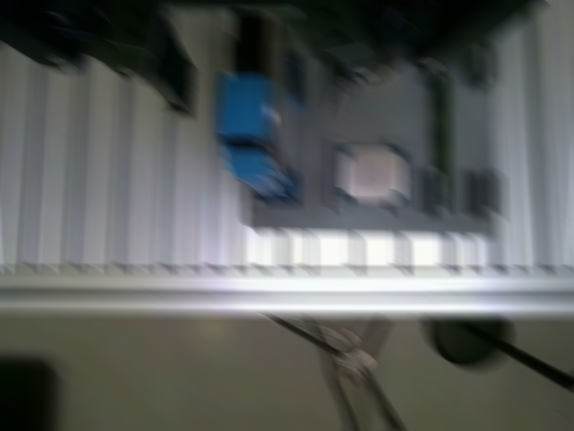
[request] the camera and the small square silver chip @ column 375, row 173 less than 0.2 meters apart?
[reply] No.
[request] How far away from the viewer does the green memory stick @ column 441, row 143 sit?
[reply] Around 0.282 meters.
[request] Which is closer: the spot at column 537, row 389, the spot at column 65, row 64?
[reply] The spot at column 65, row 64.
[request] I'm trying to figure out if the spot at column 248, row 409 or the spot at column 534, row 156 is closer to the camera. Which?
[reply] The spot at column 534, row 156.
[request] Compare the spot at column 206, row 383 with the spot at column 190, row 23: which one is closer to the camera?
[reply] The spot at column 190, row 23.
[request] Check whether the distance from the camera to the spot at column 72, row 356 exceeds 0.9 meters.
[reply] Yes.
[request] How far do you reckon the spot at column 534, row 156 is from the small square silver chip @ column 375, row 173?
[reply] Around 0.140 meters.
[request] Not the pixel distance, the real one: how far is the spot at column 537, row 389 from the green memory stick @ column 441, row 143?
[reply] Around 1.203 meters.
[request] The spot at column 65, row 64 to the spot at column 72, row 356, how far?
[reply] Around 1.298 meters.
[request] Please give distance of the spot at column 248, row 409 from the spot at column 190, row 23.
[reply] Around 1.116 meters.
